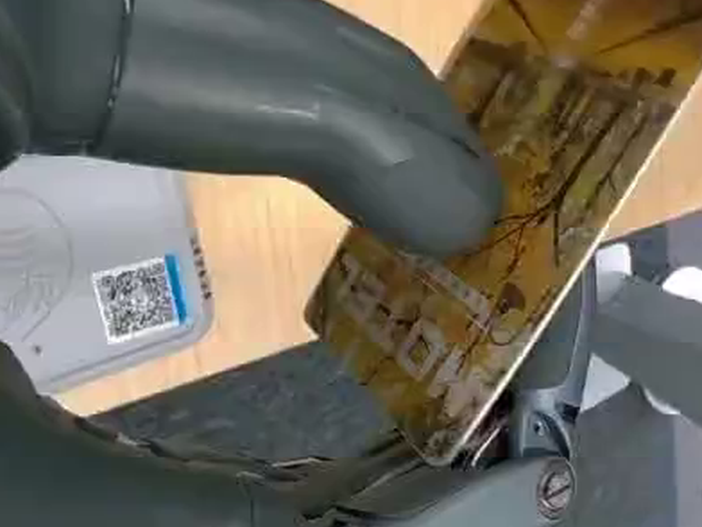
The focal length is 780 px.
From where the picture was taken, the QR sticker at [142, 300] is about twenty-five centimetres away.
The surface at [674, 382] sits one hundred twenty-three centimetres from the camera.
From the lens, the surface at [86, 172] is about twenty-four centimetres away.
From where the picture was taken, the surface at [595, 502] is about one hundred sixty-four centimetres away.
The z-distance from the camera to the surface at [620, 302] is one hundred thirty-eight centimetres.
Relative to the camera, the surface at [162, 266] sits at a depth of twenty-five centimetres.
